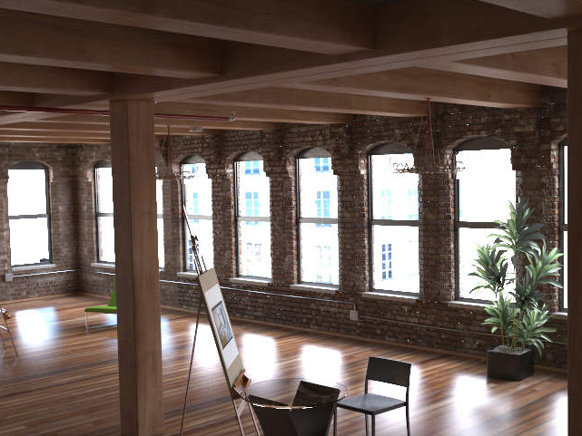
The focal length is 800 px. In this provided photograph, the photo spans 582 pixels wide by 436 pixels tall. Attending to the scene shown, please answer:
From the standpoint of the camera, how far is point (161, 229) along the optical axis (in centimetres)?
1527

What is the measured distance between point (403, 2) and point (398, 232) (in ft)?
22.0

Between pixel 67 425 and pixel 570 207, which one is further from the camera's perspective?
pixel 67 425

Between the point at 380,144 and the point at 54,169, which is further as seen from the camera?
the point at 54,169

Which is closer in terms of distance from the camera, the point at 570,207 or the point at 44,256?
the point at 570,207

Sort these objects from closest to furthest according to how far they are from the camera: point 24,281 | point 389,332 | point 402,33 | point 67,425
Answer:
point 402,33 < point 67,425 < point 389,332 < point 24,281

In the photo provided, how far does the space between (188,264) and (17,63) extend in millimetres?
8572

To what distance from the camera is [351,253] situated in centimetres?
1169

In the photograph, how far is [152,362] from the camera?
24.2ft

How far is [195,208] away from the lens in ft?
47.7

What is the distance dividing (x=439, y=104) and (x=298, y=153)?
284 cm

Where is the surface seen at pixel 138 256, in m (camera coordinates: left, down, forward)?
(1.38, 0.34, 7.26)

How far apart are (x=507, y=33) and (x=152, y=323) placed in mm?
4357

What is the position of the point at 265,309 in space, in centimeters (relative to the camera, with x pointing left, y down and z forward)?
(41, 149, 1306)

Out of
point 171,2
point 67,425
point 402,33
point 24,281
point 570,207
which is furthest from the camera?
point 24,281

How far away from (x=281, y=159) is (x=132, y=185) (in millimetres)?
5569

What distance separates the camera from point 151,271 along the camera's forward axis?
7.36m

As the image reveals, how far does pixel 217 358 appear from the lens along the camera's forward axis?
1061 cm

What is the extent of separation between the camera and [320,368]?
991 cm

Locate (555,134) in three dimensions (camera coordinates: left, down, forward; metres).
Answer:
(-3.07, -0.97, 9.34)

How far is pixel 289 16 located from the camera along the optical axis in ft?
14.5

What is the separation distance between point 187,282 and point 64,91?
8.03m

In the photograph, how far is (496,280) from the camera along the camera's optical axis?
9.13 m
